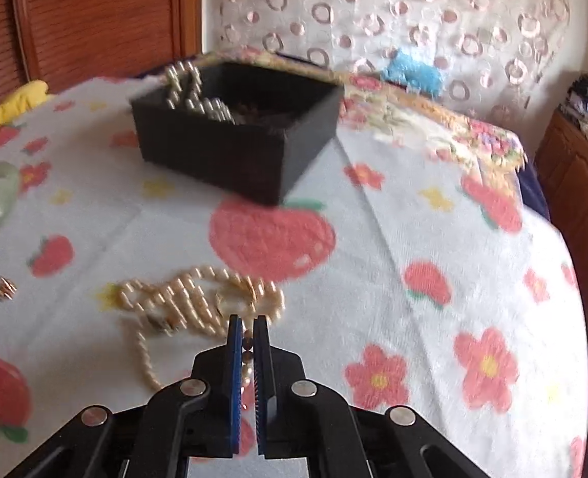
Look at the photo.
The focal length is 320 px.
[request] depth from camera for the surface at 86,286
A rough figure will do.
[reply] 6 inches.
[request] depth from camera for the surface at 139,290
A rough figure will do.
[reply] 6 inches.
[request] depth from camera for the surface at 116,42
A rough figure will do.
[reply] 33 inches.
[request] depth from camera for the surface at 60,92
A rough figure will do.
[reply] 28 inches.
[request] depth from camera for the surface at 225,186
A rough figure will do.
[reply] 9 inches.
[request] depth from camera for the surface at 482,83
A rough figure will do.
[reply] 60 inches.
